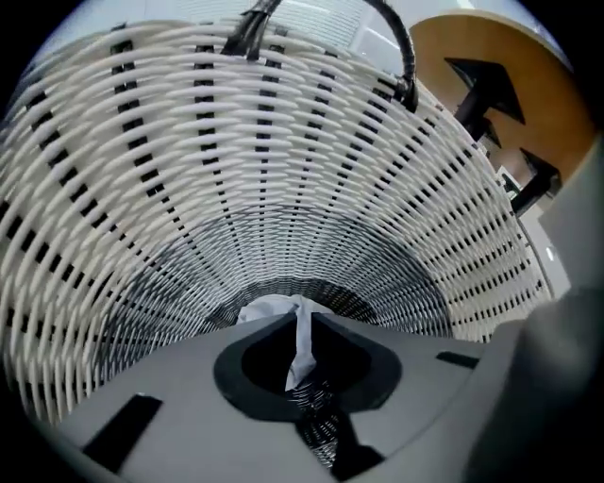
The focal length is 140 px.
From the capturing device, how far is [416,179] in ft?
0.366

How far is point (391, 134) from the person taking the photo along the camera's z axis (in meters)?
0.089

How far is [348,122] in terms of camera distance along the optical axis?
86 mm

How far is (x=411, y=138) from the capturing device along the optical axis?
8.4 cm
